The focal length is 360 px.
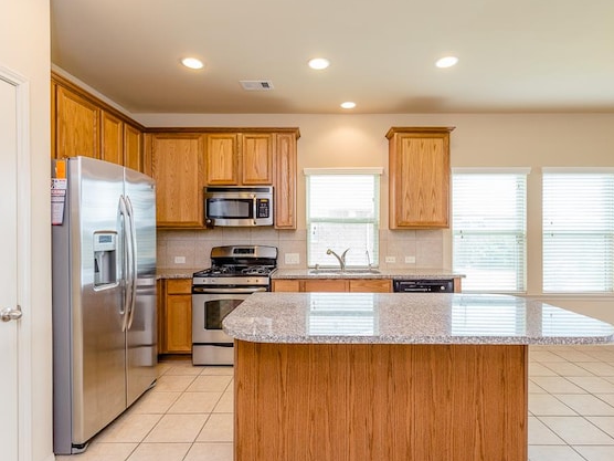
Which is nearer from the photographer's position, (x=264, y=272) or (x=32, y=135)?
(x=32, y=135)

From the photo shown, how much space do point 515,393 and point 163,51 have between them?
10.3 feet

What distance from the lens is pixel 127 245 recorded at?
2.58 metres

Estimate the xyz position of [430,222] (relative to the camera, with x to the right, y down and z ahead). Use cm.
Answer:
(129, -8, 373)

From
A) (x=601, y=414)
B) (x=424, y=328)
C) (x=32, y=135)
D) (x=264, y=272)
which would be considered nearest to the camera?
(x=424, y=328)

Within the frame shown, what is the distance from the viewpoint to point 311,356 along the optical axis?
1.66m

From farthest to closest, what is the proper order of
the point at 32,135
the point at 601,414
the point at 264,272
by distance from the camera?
the point at 264,272 > the point at 601,414 > the point at 32,135

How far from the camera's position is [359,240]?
4139 millimetres

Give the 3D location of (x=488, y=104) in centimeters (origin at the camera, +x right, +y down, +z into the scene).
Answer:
(194, -134, 379)

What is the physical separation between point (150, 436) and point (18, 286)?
1.26 meters

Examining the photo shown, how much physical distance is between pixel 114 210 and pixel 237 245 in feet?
5.78

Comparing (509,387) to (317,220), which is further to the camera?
(317,220)

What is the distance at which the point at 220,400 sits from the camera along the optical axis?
9.37 feet

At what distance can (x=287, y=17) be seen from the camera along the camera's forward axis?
2.32m

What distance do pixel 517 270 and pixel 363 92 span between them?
2.65 metres

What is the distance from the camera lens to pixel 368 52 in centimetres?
274

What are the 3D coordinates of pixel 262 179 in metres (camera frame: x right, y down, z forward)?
(-0.47, -0.54, 3.85)

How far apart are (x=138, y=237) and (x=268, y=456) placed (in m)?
1.86

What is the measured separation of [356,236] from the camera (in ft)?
13.6

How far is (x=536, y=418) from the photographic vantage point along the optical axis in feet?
8.29

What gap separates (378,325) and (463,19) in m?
2.05

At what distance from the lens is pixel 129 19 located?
2.37 metres

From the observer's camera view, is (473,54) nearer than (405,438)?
No
